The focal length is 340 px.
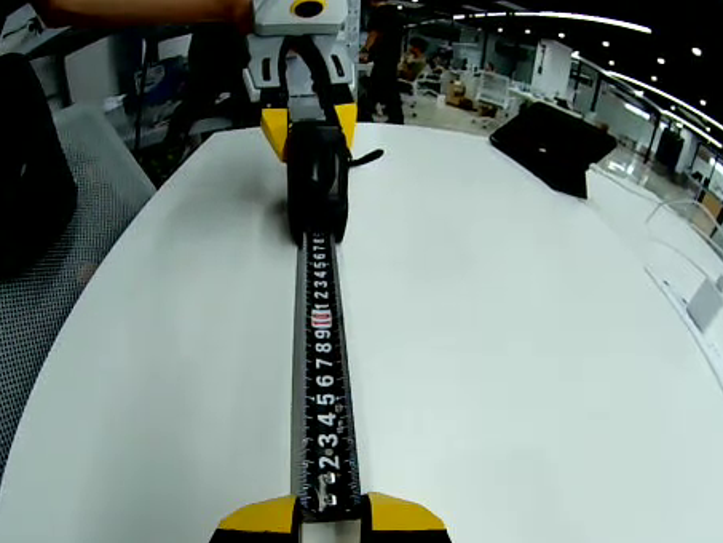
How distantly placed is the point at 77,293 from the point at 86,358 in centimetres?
11.4

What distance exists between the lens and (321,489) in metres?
0.11

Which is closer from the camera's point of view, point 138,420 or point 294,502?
point 294,502

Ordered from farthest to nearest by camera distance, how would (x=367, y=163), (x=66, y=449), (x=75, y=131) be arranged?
1. (x=367, y=163)
2. (x=75, y=131)
3. (x=66, y=449)

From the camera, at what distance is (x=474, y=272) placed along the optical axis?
0.25 meters

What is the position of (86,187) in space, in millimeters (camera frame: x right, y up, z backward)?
(-277, 103, -259)

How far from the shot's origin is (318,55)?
262mm

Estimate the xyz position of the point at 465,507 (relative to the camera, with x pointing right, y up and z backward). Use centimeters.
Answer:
(4.8, -9.9, -11.6)

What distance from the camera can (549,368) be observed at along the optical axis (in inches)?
7.16

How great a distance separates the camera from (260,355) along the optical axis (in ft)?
0.57

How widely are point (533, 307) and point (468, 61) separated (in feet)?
19.27

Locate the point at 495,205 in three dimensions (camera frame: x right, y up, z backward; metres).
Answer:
(0.150, 0.079, -0.357)

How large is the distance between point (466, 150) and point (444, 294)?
0.39 m

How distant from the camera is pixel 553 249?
0.30 meters

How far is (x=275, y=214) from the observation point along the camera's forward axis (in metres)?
0.30

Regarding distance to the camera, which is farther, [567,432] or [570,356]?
[570,356]

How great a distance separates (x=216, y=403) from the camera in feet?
0.48

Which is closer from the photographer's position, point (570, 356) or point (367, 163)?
point (570, 356)

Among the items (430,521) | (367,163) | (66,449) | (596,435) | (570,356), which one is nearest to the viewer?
(430,521)

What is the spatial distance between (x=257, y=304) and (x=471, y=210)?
0.782 ft

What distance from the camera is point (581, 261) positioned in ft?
0.95

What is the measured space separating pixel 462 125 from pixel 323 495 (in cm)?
423.5

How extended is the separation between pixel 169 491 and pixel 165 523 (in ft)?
0.05
